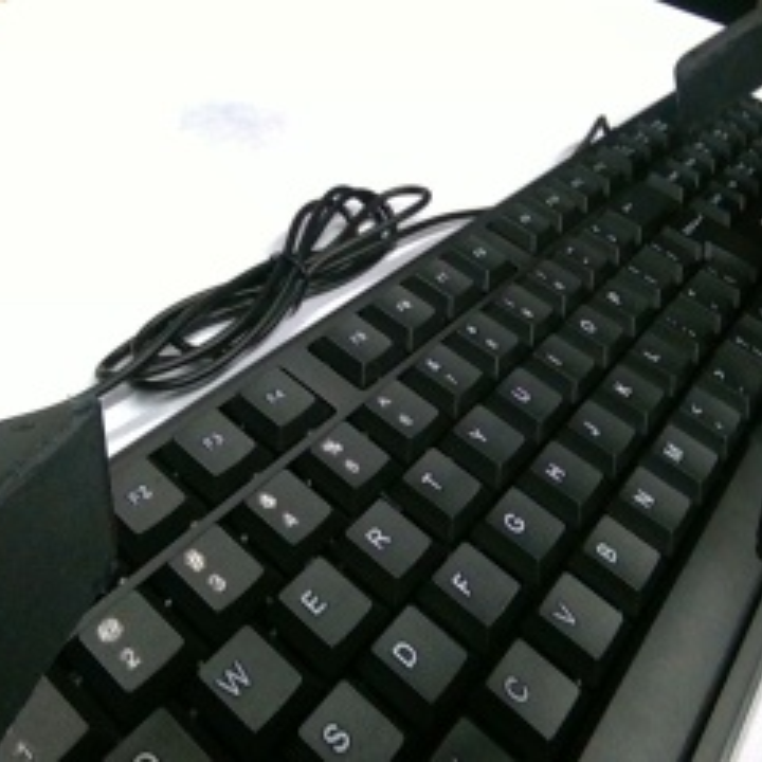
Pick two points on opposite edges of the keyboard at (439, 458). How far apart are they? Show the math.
Physical size ~ 12.3 cm
Opposite edges: (249, 366), (754, 611)
Size in pixels = sqrt((754 - 249)**2 + (611 - 366)**2) = 561 px
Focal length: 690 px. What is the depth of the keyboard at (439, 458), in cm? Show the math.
Distance = focal length * physical size / size in pixels = 690 * 12.3 / 561 = 15.1 cm
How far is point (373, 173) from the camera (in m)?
0.273
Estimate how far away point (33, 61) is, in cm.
29.4
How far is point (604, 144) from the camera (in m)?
0.283
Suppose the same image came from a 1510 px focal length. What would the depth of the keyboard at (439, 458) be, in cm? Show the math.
Distance = focal length * physical size / size in pixels = 1510 * 12.3 / 561 = 33.1 cm
